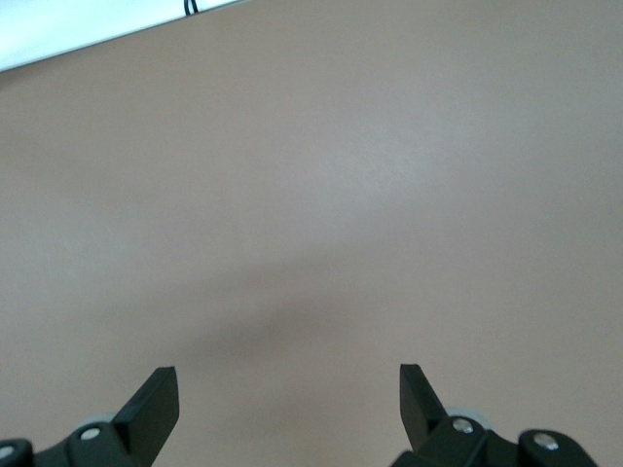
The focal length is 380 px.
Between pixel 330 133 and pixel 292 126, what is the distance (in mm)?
58

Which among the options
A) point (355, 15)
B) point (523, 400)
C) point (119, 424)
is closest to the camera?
point (119, 424)

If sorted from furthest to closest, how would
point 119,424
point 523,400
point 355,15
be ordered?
point 523,400 → point 355,15 → point 119,424

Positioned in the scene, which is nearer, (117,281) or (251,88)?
(251,88)

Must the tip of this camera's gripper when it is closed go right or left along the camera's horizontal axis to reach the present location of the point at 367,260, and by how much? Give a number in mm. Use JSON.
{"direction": "right", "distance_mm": 93}

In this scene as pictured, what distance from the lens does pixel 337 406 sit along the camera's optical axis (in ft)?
1.98

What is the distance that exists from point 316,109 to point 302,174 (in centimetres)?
9.9

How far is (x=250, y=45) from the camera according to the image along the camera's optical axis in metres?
0.56

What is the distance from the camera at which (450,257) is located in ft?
1.88

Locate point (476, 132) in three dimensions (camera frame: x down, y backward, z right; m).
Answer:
(-0.151, -0.553, 0.240)

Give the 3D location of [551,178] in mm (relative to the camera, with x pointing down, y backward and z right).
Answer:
(-84, -552, 351)

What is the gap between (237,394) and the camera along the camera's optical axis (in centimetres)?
61.1

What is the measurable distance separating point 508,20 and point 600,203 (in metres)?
0.30

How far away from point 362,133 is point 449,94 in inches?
5.43

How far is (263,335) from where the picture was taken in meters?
0.60

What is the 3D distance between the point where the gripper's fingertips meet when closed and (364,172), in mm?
441

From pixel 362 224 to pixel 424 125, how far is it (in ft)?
0.56

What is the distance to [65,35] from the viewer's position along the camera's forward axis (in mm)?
567

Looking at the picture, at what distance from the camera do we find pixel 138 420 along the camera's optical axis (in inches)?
4.59

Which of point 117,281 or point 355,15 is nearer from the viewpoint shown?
point 355,15

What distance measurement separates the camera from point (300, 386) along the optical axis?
0.60 meters

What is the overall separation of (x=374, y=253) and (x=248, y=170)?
231 millimetres

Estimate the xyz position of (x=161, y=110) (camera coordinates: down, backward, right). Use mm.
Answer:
(-192, -578, -236)

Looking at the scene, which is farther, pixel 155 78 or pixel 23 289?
pixel 23 289

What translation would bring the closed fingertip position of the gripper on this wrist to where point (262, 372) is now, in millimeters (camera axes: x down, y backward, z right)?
(161, -442, -72)

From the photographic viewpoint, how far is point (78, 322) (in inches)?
24.27

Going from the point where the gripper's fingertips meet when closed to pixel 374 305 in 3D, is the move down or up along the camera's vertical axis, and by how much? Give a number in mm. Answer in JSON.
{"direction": "down", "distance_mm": 50}
